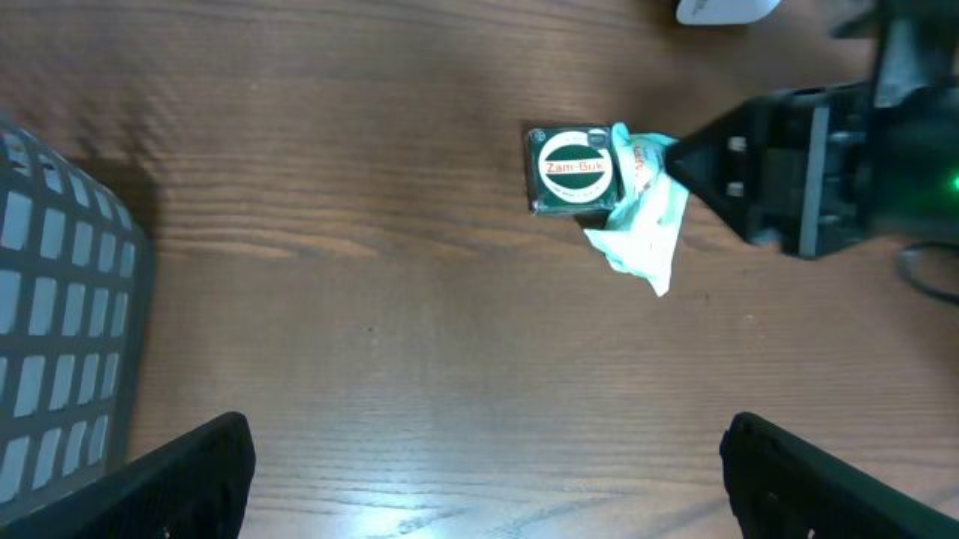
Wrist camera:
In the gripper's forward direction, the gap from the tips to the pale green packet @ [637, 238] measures 250 mm.
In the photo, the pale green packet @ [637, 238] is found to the right of the gripper.
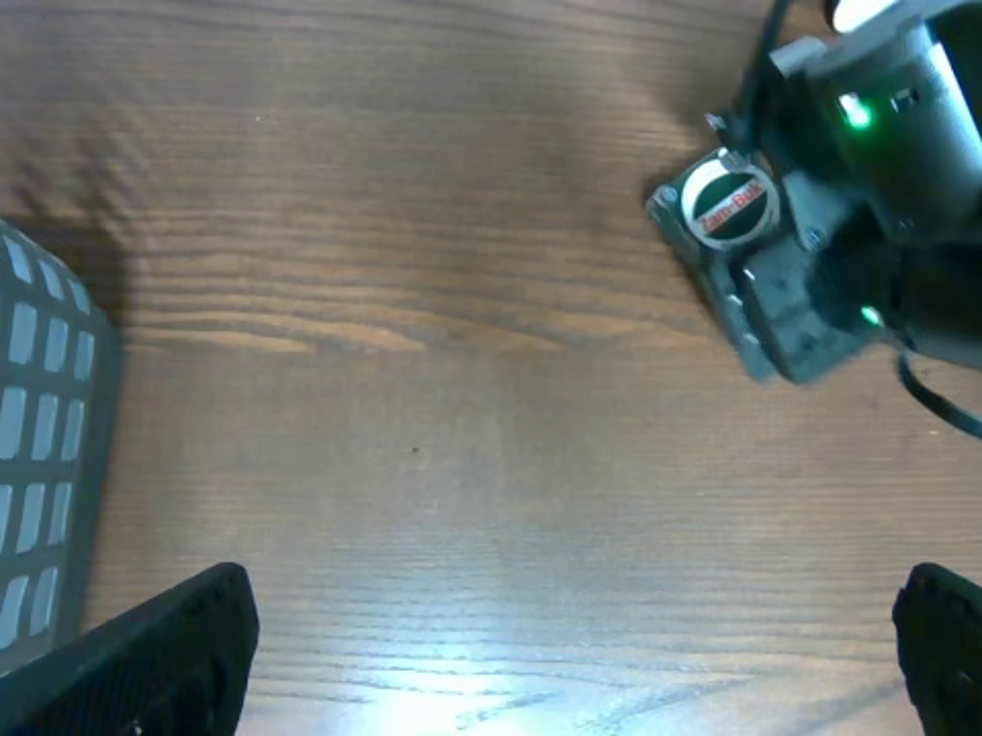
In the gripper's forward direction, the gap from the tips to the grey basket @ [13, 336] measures 157 mm.
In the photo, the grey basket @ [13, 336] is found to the left of the gripper.
